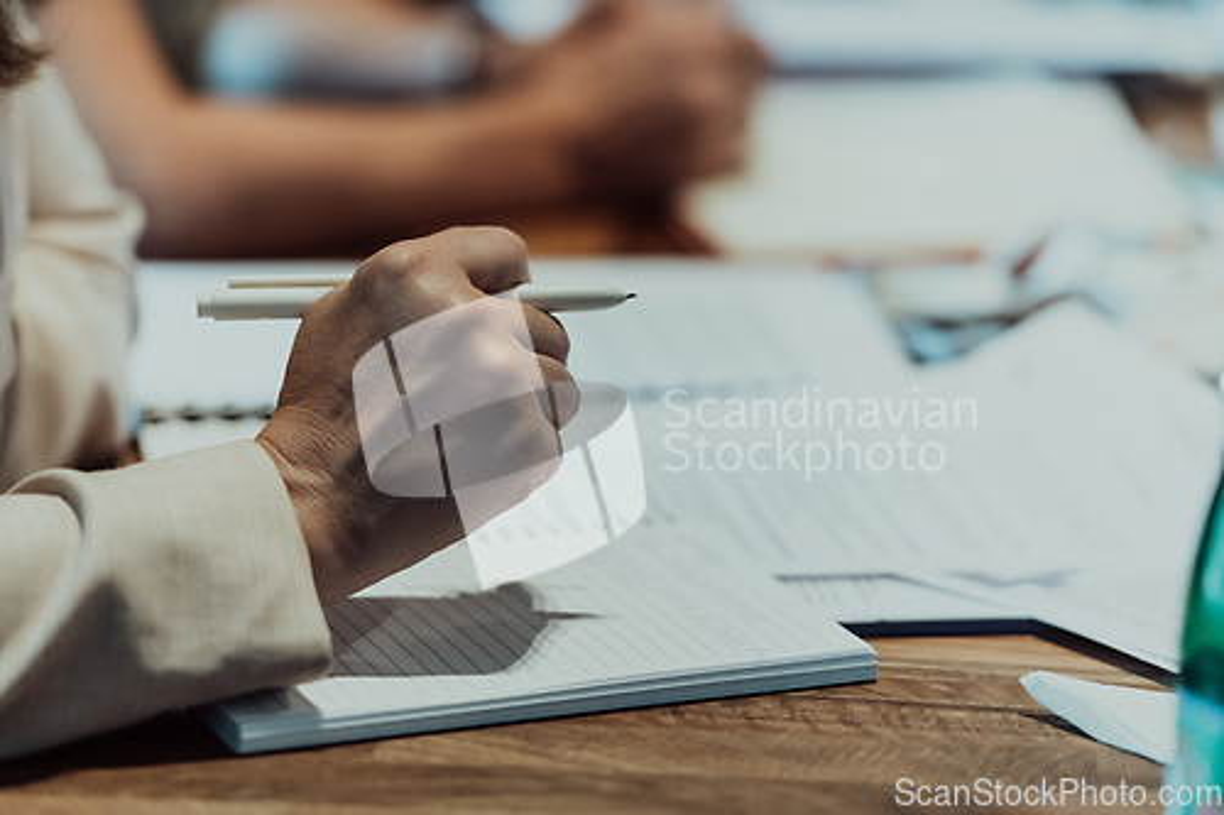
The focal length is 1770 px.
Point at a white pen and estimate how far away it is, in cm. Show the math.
Pixel: (319, 285)
Edge pixels: (197, 299), (632, 294)
Apparent size = √((632 − 197)² + (299 − 294)²) = 435 px
Physical size ≈ 13.3 cm
Distance = focal length × physical size ÷ apparent size = 1770 × 13.3 ÷ 435 = 54.1 cm
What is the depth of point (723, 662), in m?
0.522
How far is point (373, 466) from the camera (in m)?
0.516
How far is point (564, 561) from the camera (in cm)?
61.4
